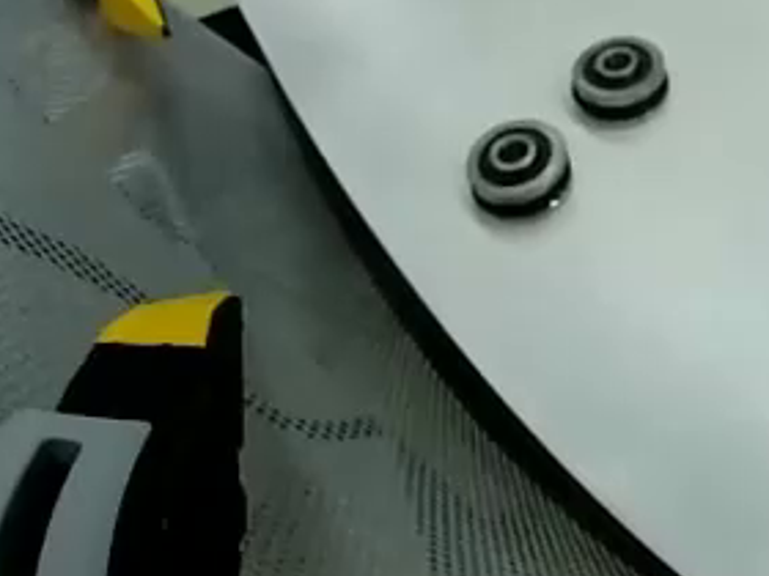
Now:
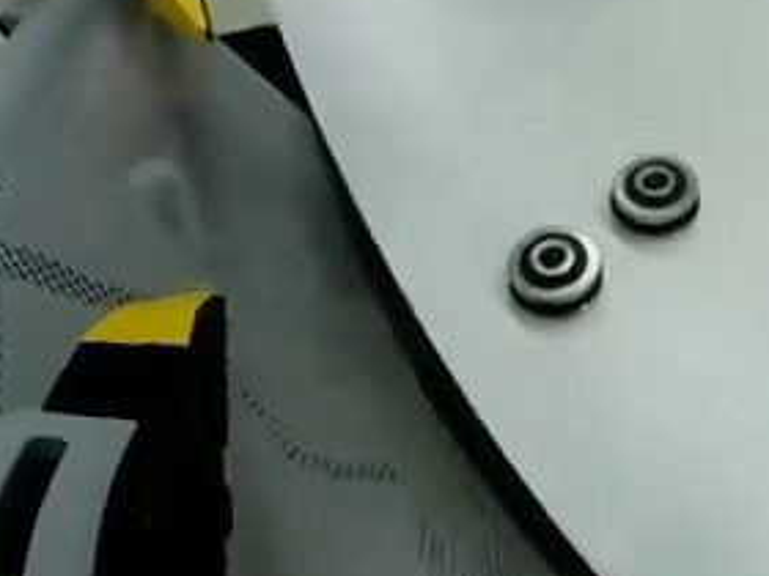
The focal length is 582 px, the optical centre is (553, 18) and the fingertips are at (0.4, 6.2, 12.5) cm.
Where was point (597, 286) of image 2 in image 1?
[564, 180]
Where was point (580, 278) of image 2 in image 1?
[544, 172]
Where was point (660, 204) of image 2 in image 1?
[624, 85]
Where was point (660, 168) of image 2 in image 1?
[622, 49]
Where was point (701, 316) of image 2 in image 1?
[681, 200]
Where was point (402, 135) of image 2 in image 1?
[356, 66]
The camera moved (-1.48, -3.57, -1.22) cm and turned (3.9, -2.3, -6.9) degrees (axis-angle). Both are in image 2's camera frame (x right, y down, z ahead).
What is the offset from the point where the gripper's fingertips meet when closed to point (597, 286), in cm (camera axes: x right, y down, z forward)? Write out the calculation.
Same point in image 1: (564, 180)
Lens distortion: too large to triangulate
Depth by eye ≈ 23.9 cm
Right of the camera ≈ 1.9 cm
Down from the camera ≈ 11.9 cm
From the fingertips = (right, down, depth) - fingertips = (1.9, 11.9, 23.9) - (0.4, 6.2, 12.5) = (1.5, 5.7, 11.4) cm
Between the fingers? no
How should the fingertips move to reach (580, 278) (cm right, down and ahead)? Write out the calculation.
Same point in image 1: (544, 172)
Lens distortion: too large to triangulate
Depth by eye ≈ 23.3 cm
Right of the camera ≈ 1.2 cm
Down from the camera ≈ 11.2 cm
From the fingertips = (right, down, depth) - fingertips = (1.2, 11.2, 23.3) - (0.4, 6.2, 12.5) = (0.8, 5.0, 10.8) cm
Between the fingers? no
